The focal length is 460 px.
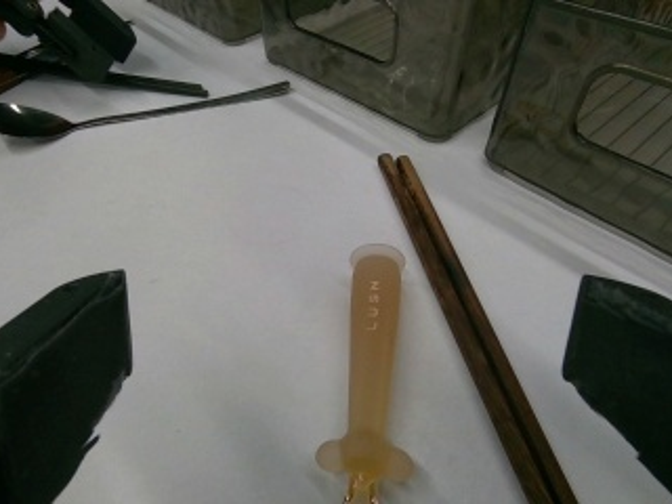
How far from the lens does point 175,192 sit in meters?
0.22

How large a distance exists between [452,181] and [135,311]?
153mm

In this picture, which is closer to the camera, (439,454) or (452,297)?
(439,454)

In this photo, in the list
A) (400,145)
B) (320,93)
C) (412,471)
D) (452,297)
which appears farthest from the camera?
(320,93)

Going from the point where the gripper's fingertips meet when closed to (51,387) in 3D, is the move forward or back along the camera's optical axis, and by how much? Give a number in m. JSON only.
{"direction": "back", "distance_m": 0.053}

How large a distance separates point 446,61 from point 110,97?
211mm

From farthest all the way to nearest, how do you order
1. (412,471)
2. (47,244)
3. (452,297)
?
(47,244) > (452,297) > (412,471)

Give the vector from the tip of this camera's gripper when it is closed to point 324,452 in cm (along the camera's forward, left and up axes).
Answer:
(2.1, 0.3, -5.2)

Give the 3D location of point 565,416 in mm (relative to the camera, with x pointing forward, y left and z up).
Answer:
(147, -71, -51)

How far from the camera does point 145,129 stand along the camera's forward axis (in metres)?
0.26

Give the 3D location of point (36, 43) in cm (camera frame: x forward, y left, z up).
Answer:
(34.2, 23.8, 16.6)

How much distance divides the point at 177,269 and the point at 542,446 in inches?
5.71

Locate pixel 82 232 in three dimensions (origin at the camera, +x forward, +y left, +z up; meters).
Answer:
(0.204, 0.118, 0.009)

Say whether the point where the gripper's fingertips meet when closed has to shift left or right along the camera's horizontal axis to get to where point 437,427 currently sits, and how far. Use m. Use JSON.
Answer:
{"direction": "right", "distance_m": 0.032}

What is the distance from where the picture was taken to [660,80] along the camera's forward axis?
15.7 centimetres

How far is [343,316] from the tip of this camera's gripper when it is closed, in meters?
0.06

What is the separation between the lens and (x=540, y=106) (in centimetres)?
19.1

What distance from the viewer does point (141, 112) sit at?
0.885ft

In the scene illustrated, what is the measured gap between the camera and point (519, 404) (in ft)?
0.48

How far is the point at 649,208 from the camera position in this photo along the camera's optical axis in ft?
0.60

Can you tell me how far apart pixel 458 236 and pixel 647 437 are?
12.8cm

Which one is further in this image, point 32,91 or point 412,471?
point 32,91

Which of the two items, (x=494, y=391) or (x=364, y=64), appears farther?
(x=364, y=64)

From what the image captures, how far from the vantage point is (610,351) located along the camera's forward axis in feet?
0.26

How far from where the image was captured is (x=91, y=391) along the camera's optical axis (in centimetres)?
7.0

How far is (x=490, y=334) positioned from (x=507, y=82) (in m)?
0.11
